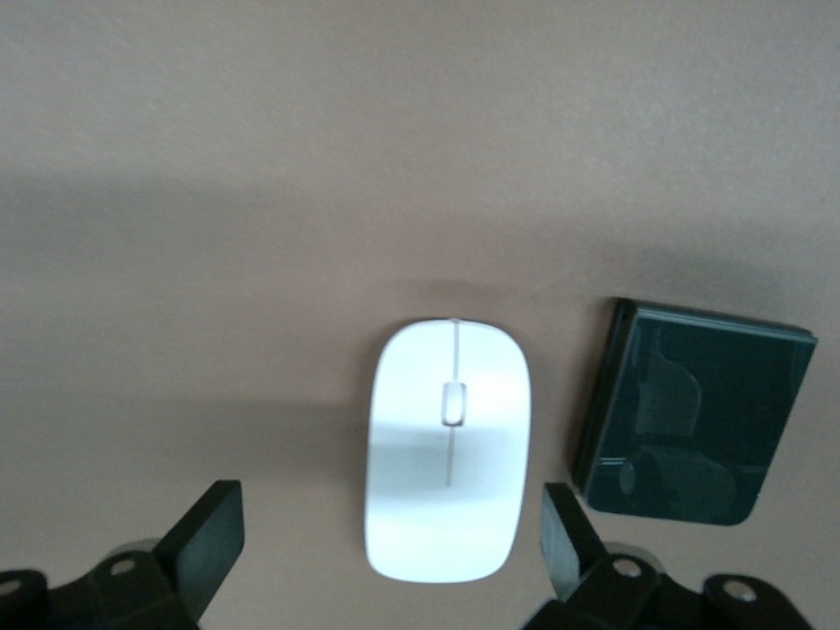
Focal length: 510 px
**Question:** Quick check: the white oval mouse at pixel 450,406 wider than 70 mm? True or false?
**Answer:** false

**Question:** please estimate depth for the white oval mouse at pixel 450,406
**Answer:** approx. 174 mm

